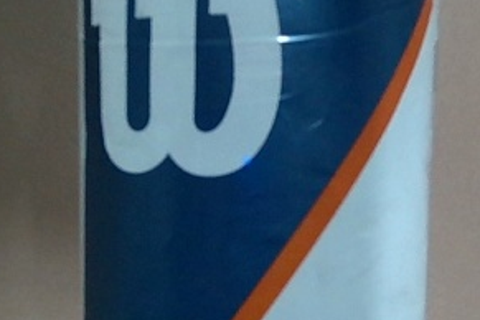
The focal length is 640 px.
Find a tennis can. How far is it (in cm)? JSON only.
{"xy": [264, 164], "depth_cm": 9.8}
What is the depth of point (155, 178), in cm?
10.0
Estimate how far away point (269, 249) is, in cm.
9.9
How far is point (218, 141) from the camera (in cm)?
9.8
